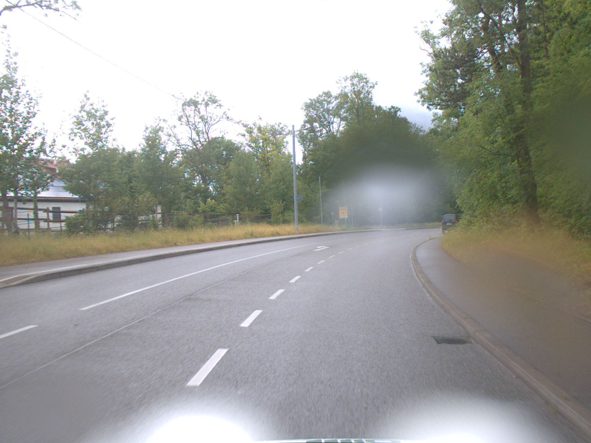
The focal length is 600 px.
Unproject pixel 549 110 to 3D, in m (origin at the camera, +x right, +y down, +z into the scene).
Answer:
(5.46, -2.28, 12.59)

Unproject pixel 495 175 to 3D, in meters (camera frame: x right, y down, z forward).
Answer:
(6.55, -1.45, 19.28)

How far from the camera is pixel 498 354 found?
6751mm

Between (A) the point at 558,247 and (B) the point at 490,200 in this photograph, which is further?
(B) the point at 490,200

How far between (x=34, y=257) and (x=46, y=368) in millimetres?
15761

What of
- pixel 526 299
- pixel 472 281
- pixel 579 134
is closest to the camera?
pixel 526 299

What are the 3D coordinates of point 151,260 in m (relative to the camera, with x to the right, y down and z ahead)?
(-4.88, 1.28, 20.52)

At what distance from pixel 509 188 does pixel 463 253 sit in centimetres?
263

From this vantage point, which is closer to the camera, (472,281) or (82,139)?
(472,281)

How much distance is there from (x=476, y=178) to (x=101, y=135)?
21.5 m

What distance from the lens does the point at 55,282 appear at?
13971 mm

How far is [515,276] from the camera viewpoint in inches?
456

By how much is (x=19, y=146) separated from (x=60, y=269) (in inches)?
532

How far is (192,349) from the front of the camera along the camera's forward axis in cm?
693

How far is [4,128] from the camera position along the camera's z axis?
2833cm

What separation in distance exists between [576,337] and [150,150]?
128 feet

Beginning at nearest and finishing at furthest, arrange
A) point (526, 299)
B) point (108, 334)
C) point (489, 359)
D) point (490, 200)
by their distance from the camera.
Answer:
point (489, 359) < point (108, 334) < point (526, 299) < point (490, 200)

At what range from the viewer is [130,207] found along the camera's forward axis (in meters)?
38.1

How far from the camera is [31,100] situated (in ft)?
94.0

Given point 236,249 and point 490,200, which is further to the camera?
point 236,249

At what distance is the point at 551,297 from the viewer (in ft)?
30.1

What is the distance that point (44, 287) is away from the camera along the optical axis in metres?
12.9

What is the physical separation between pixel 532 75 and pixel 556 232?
15.2 ft
